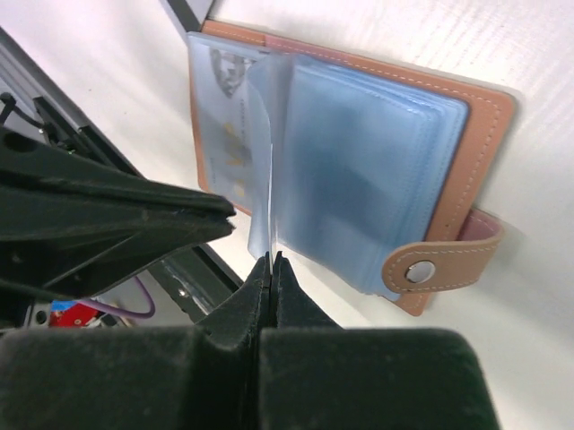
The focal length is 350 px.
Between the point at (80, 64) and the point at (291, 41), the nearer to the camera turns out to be the point at (291, 41).
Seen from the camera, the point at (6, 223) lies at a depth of 0.113 m.
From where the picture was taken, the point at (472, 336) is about 0.152 m away.
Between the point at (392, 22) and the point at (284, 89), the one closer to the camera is the point at (392, 22).
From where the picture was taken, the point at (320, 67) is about 0.131 m away.
